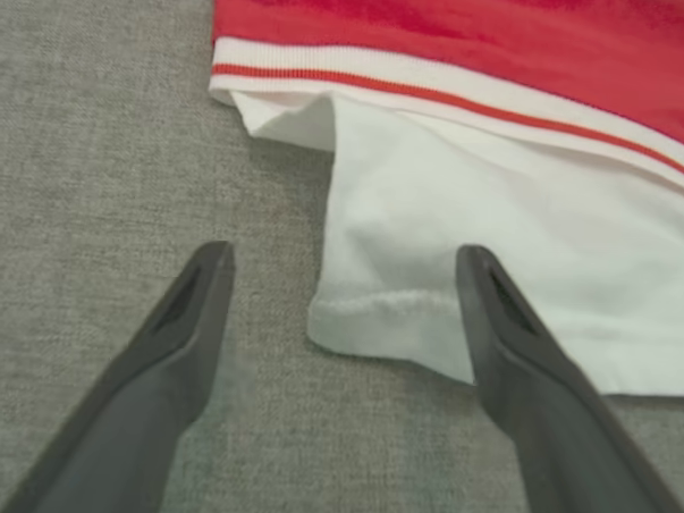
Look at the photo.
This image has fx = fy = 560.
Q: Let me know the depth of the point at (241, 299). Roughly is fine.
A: 5 inches or so.
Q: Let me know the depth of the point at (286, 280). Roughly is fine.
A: 5 inches or so.
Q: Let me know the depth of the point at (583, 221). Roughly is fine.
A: 6 inches or so.
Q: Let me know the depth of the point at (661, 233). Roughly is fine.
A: 6 inches or so.
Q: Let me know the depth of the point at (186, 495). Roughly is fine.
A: 4 inches or so.
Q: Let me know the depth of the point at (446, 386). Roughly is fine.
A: 5 inches or so.
